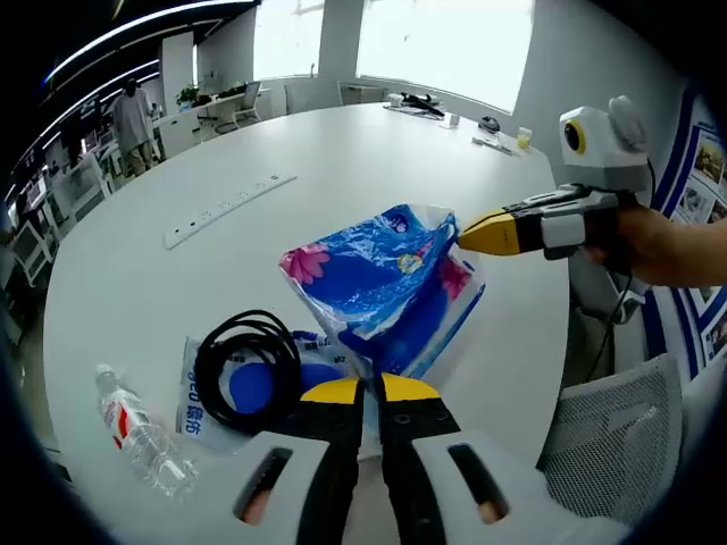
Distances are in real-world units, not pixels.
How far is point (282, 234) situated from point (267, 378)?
212 millimetres

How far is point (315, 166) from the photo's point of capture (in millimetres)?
496

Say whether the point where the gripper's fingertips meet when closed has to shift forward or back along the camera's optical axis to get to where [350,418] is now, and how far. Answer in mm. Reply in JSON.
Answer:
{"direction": "back", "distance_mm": 54}

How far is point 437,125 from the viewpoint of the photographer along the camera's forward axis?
39.48 inches

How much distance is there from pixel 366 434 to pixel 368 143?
698mm

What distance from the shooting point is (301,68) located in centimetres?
244.3

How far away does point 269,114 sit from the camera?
2.832m

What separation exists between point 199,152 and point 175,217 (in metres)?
0.423

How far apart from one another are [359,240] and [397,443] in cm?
12.9

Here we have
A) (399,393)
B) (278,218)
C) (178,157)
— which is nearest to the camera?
(399,393)

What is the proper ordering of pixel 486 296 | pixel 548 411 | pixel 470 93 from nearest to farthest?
1. pixel 548 411
2. pixel 486 296
3. pixel 470 93

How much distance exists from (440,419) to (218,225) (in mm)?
401

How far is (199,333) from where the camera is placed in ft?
0.689

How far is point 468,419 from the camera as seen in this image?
7.20 inches

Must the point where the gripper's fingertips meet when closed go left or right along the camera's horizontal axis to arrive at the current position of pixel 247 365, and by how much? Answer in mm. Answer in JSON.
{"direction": "left", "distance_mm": 113}

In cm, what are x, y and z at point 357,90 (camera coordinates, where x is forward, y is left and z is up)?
(180.8, 12.9, 170.4)

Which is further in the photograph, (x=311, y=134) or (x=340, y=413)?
(x=311, y=134)

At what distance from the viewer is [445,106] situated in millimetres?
1833

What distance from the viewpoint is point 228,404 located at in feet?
0.522

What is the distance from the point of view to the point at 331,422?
0.220 feet

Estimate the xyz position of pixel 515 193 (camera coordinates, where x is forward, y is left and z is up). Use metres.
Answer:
(0.549, -0.397, 0.209)

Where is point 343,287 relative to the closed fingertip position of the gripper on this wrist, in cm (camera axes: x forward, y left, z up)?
(1.3, 1.3, 4.0)

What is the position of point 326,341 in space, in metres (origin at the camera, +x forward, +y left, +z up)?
(0.220, 0.042, -0.069)

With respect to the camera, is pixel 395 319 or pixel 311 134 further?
pixel 311 134

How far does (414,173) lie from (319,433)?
1.806ft

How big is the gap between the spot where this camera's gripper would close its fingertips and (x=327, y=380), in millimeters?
89

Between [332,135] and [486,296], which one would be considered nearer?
[486,296]
